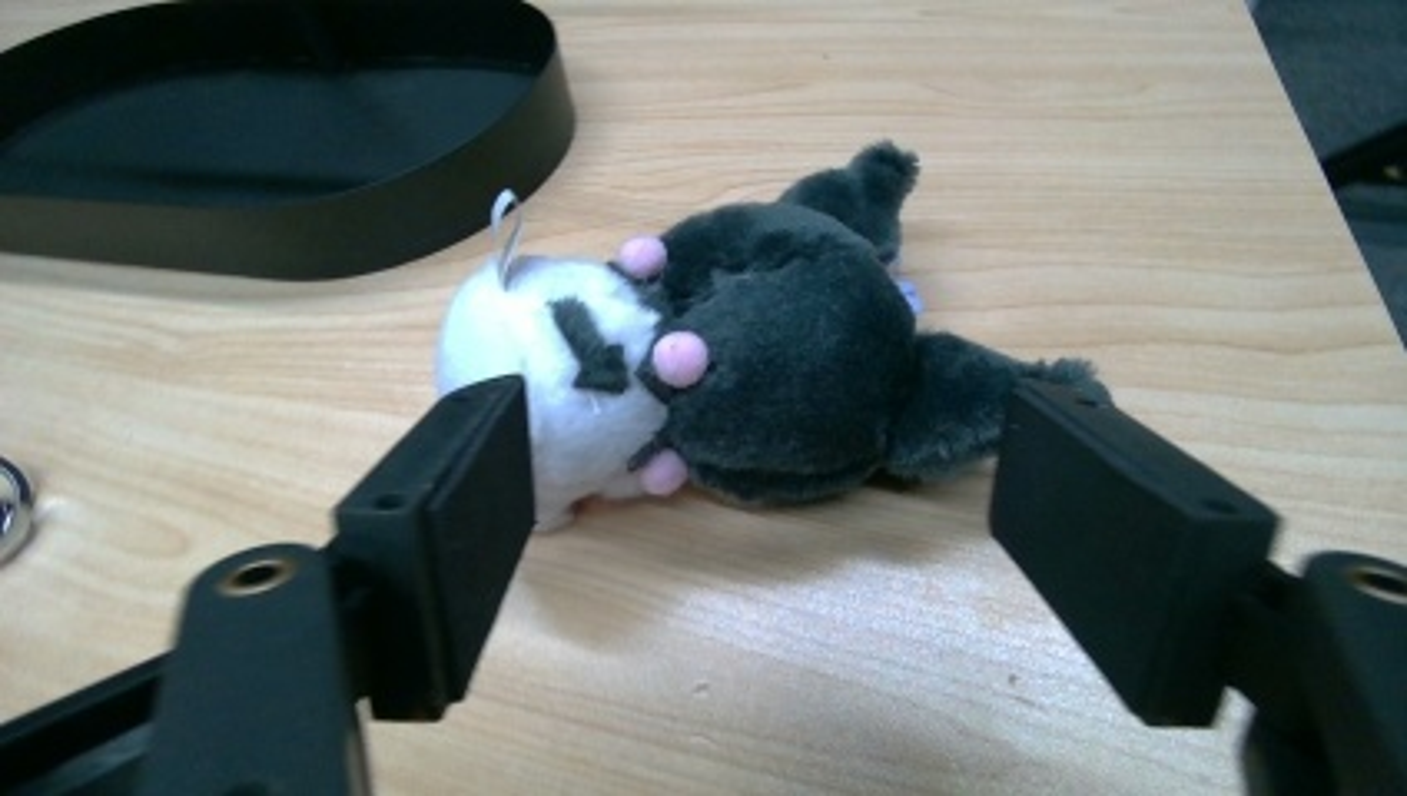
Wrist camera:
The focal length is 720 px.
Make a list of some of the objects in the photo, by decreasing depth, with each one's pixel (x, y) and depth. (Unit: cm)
black tray: [247, 137], 31.2 cm
black and white plush toy: [758, 353], 13.5 cm

